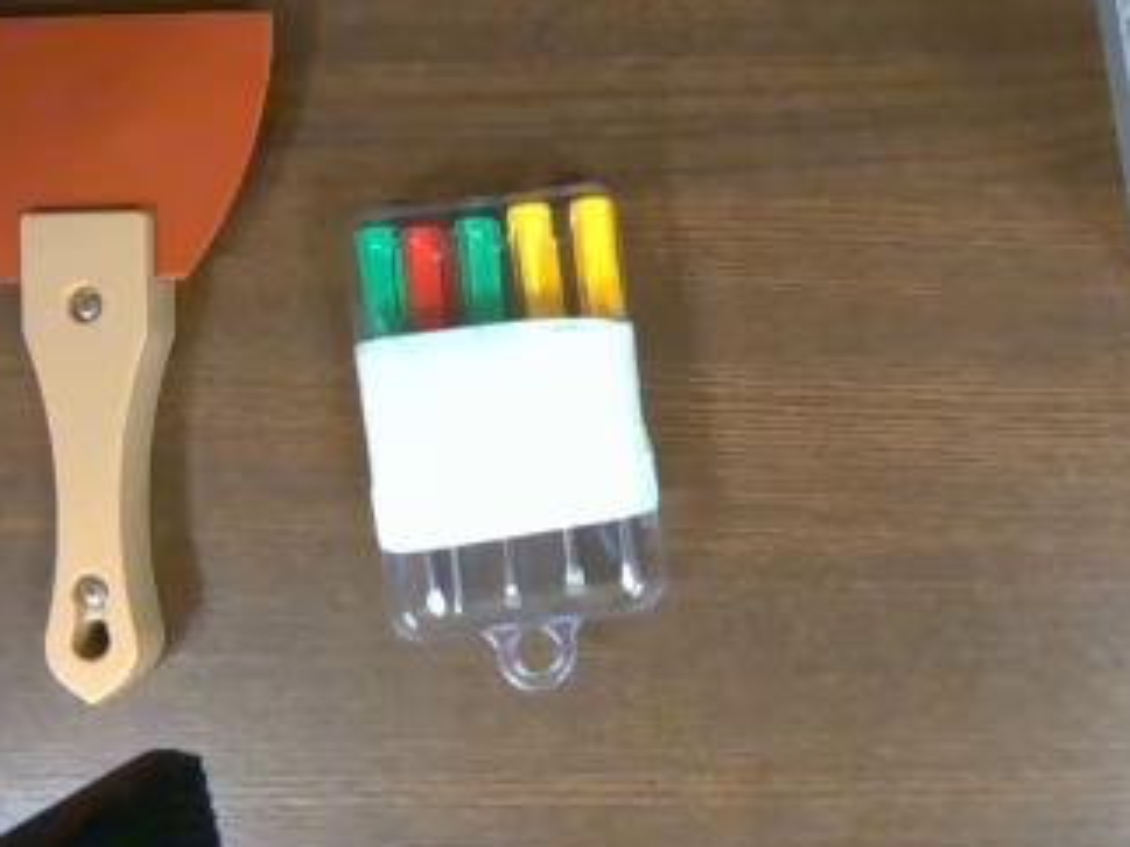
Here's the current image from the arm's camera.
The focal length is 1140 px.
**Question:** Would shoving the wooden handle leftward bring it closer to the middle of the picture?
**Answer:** no

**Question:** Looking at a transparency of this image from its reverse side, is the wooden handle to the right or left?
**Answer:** right

